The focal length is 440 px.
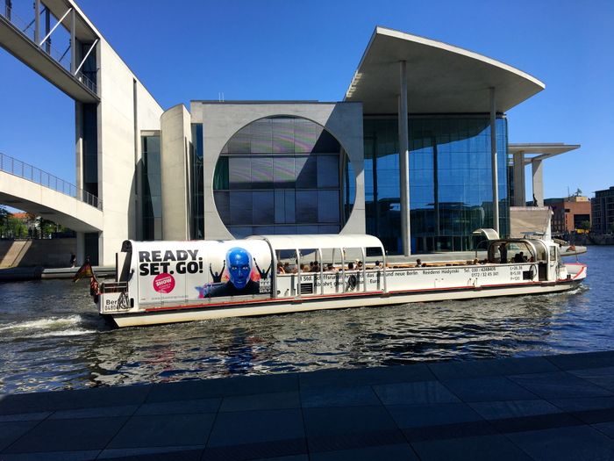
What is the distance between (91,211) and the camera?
128 feet

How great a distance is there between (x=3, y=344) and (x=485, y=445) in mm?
14302

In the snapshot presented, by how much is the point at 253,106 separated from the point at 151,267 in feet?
91.8

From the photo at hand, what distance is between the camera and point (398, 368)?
7.27 metres

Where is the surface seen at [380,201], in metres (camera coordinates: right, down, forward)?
(8.49, -3.35, 51.56)

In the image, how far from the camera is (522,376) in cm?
681

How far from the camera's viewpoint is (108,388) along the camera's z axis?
21.7 ft

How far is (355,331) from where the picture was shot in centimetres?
1517

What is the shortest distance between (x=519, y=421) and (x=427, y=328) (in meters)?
10.4

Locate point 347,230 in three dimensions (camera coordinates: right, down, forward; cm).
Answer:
(387, 0, 4222)

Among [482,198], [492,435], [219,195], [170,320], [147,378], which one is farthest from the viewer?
[482,198]

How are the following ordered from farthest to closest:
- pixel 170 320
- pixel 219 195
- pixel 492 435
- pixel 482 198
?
pixel 482 198
pixel 219 195
pixel 170 320
pixel 492 435

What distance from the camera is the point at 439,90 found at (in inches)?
1839

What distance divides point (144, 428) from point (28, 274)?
37126 millimetres

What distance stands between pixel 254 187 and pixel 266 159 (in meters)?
3.02

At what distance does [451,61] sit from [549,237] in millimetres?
26459

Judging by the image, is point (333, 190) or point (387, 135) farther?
point (387, 135)

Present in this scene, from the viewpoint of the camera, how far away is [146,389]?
648cm

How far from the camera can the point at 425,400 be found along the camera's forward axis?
5.90 metres

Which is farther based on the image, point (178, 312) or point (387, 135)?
point (387, 135)

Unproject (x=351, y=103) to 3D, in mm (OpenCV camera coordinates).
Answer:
(4281, -12292, 43000)

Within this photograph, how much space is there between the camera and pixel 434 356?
38.9 ft

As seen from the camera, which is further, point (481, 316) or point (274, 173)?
point (274, 173)
